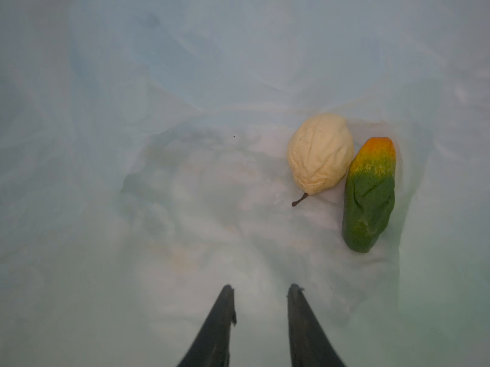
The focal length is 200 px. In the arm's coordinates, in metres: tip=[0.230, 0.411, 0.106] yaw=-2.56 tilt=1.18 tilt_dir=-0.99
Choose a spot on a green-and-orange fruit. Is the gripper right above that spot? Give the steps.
Green-and-orange fruit: pixel (367, 196)
Where the gripper would land: (256, 325)
Error right in the picture: about 0.104 m
Error up in the picture: about 0.089 m
Picture right, in the arm's axes = (cos(yaw), sin(yaw)) = (cos(-2.56), sin(-2.56)) = (-0.836, -0.549)
Picture up, in the arm's axes = (-sin(yaw), cos(yaw)) = (0.549, -0.836)
Move = error right * picture right + error up * picture up = 0.104 * (-0.836, -0.549) + 0.089 * (0.549, -0.836) = (-0.038, -0.132) m
Goal = tip + move = (0.230, 0.411) + (-0.038, -0.132) = (0.192, 0.279) m
Length of the move = sqrt((-0.038)^2 + (-0.132)^2) = 0.137 m
Lined up (within 0.02 m)? 0.137 >= 0.02, so no
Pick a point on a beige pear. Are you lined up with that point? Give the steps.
Beige pear: pixel (318, 153)
Where the gripper would land: (256, 325)
Error right in the picture: about 0.064 m
Error up in the picture: about 0.129 m
Picture right, in the arm's axes = (cos(yaw), sin(yaw)) = (cos(-2.56), sin(-2.56)) = (-0.836, -0.549)
Picture up, in the arm's axes = (-sin(yaw), cos(yaw)) = (0.549, -0.836)
Move = error right * picture right + error up * picture up = 0.064 * (-0.836, -0.549) + 0.129 * (0.549, -0.836) = (0.017, -0.143) m
Goal = tip + move = (0.230, 0.411) + (0.017, -0.143) = (0.247, 0.268) m
Length of the move = sqrt(0.017^2 + (-0.143)^2) = 0.144 m
Lined up (within 0.02 m)? 0.144 >= 0.02, so no
